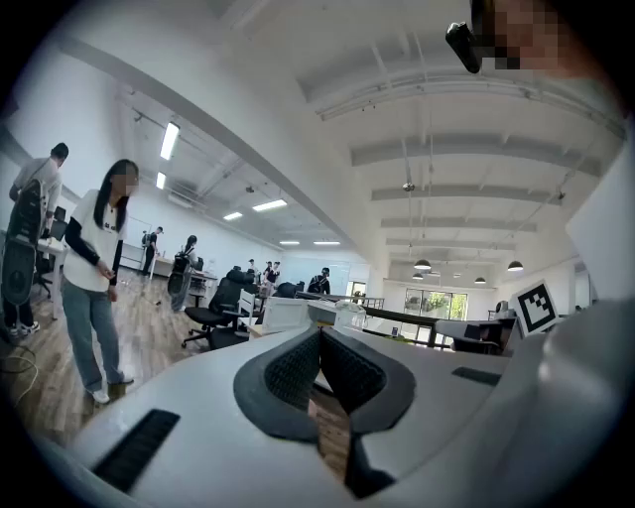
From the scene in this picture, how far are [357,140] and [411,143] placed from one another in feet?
3.177

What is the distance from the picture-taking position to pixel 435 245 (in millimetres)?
4937

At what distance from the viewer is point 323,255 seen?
627.4 centimetres

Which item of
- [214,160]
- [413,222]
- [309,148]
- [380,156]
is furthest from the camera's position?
[413,222]

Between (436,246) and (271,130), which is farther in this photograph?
(436,246)

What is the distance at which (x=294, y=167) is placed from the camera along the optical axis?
152.8 cm

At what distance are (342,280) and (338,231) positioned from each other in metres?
3.451

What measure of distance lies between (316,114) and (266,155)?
4.144ft

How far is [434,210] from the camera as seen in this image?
3711 millimetres

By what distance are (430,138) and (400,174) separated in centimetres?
108.9

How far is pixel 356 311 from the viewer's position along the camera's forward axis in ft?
3.199

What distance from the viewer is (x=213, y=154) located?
2669 mm

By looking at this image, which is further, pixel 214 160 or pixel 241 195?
pixel 241 195

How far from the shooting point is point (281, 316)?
3.319 feet

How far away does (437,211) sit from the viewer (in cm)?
370.6

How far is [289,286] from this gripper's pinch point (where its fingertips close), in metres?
1.575

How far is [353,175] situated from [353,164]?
24.2 centimetres

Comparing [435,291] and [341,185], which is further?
[435,291]

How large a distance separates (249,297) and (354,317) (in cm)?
141.3

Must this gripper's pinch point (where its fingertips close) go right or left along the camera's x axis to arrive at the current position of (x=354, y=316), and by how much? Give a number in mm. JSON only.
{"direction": "right", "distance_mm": 231}

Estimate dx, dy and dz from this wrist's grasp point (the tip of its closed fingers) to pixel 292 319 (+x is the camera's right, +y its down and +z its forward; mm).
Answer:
(-217, 465, 984)

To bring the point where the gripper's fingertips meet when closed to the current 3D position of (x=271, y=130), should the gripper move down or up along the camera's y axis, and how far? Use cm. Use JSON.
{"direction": "up", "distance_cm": 127.3}

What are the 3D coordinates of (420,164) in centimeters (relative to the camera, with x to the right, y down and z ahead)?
(203.0, -179.5, 242.2)

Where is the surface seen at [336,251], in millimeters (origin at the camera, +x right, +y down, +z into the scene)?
(731, -68, 6180)

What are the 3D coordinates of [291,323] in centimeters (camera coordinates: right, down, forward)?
(-21.7, 54.9, 108.6)

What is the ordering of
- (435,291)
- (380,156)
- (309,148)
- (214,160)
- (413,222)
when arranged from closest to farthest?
1. (309,148)
2. (380,156)
3. (214,160)
4. (413,222)
5. (435,291)

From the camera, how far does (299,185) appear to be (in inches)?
64.09
